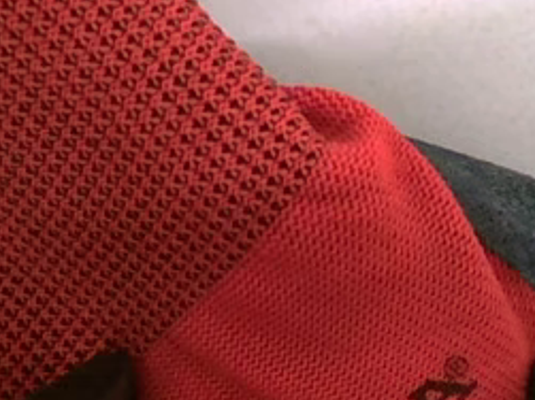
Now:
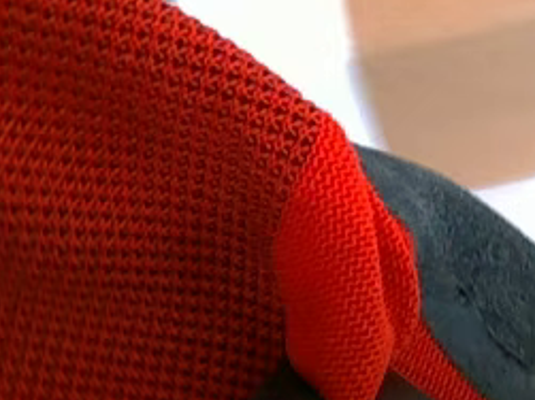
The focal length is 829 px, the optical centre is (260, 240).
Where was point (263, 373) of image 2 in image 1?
on the gripper
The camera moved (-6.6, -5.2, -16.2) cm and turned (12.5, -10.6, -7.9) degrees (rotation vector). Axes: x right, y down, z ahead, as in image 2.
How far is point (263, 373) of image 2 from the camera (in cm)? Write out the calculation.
In image 1: it moves with the camera, so can't triangulate
Estimated depth ≈ 10.4 cm
